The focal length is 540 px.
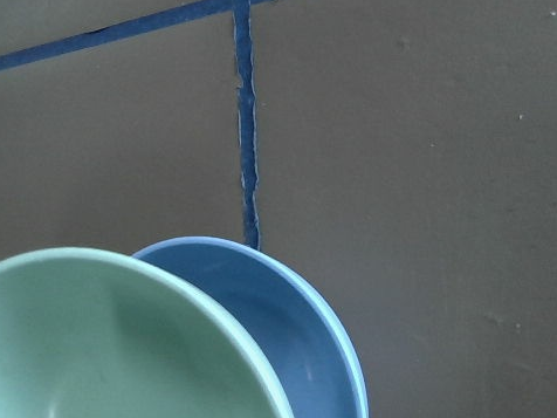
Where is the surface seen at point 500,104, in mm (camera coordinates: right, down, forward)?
(95, -45, 235)

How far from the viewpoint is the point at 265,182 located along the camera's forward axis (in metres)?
0.28

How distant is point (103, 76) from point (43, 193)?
0.271 feet

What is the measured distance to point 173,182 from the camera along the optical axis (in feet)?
0.97

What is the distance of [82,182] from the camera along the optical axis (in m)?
0.32

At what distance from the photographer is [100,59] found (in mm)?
319

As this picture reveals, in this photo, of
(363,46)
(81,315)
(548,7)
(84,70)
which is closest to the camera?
(81,315)

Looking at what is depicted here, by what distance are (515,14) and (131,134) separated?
0.670 ft

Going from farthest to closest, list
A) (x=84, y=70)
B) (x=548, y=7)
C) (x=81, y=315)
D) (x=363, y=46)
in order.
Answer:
1. (x=84, y=70)
2. (x=363, y=46)
3. (x=548, y=7)
4. (x=81, y=315)

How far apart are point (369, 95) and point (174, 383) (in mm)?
155

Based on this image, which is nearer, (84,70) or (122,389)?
(122,389)

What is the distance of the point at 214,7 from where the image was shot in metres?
0.29

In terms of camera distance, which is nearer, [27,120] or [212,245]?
[212,245]

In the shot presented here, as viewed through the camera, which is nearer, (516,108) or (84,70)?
(516,108)

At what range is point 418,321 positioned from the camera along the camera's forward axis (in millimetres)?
245

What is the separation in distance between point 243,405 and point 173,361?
0.03 m

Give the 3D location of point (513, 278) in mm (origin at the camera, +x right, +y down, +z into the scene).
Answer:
(98, 29, 231)

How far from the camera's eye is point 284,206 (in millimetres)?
271

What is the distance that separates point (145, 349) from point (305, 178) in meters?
0.12

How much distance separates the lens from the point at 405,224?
0.25m

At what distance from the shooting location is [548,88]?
0.749ft

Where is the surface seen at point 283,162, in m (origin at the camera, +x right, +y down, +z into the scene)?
(0.003, -0.024, 0.272)

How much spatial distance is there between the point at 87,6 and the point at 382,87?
193mm
